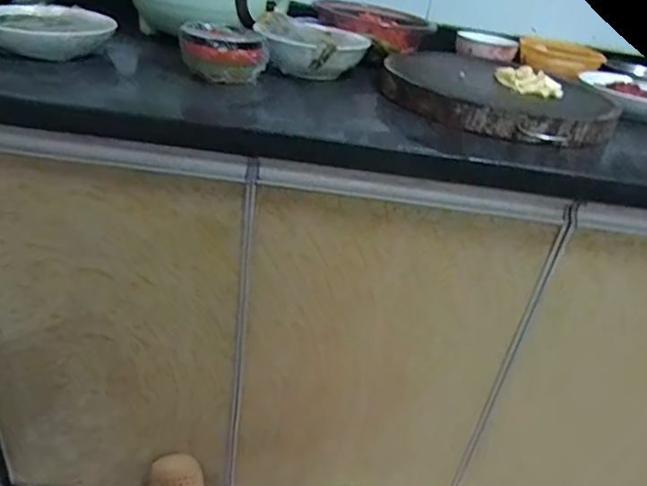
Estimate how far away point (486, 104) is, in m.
0.767
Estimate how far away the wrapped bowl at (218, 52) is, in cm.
73.0
